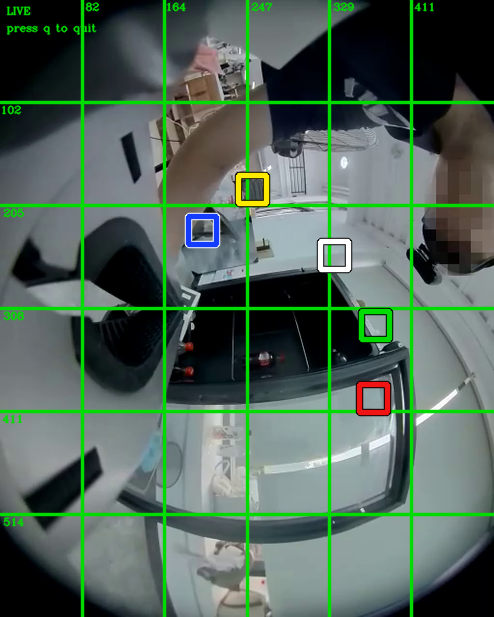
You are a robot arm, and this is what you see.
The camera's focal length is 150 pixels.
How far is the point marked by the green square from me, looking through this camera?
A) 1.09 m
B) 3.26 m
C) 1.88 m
A
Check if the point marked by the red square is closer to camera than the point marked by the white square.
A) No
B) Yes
B
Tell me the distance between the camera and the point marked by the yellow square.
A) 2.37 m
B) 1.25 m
A
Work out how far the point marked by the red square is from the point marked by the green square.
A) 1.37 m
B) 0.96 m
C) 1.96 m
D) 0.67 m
D
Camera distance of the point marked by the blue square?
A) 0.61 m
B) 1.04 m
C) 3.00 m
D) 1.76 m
B
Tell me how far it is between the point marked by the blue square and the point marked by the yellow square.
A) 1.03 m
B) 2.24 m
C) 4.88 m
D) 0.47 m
B
